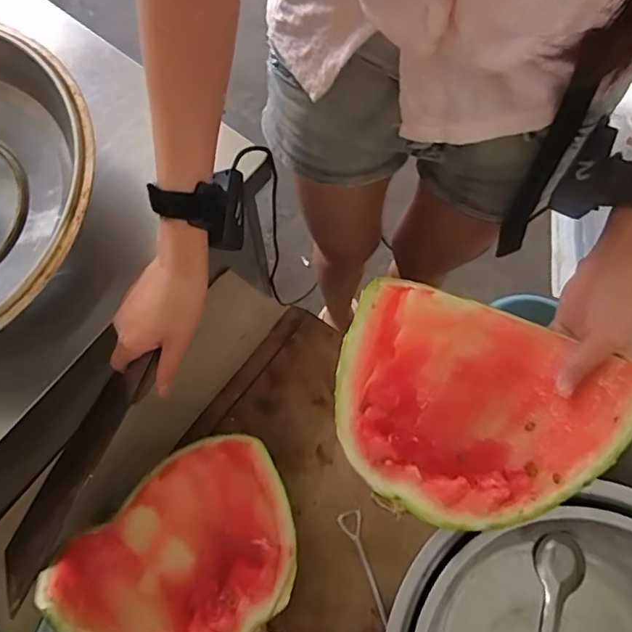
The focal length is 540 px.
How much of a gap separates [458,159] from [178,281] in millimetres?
292

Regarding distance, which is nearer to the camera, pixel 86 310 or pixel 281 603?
pixel 281 603

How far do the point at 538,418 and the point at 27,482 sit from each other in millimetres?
532

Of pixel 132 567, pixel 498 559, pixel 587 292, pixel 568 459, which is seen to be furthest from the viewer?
pixel 498 559

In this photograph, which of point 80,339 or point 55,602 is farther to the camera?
point 80,339

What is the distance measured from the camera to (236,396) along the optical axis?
1.957 feet

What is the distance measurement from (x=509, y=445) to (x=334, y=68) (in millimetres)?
336

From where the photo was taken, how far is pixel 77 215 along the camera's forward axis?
17.34 inches

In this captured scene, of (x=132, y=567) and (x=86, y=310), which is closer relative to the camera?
(x=132, y=567)

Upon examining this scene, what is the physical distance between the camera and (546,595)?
533 mm

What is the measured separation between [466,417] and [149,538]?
31.6 cm

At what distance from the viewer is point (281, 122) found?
557 millimetres

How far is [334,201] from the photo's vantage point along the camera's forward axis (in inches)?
26.41

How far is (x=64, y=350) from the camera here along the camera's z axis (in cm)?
57.4

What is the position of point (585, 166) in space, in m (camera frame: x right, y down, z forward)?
(0.213, -0.119, 0.427)

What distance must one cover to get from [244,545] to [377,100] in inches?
17.12

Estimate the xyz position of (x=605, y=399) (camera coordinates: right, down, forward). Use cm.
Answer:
(20.6, 5.9, 39.2)

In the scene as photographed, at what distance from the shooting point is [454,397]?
0.46 meters

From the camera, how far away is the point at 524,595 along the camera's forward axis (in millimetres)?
540

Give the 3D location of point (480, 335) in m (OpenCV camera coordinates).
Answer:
(0.138, 0.016, 0.458)

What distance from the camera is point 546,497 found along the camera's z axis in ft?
1.24

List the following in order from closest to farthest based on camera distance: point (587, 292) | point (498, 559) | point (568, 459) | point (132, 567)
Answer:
1. point (568, 459)
2. point (587, 292)
3. point (132, 567)
4. point (498, 559)

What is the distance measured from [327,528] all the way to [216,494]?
0.12 metres
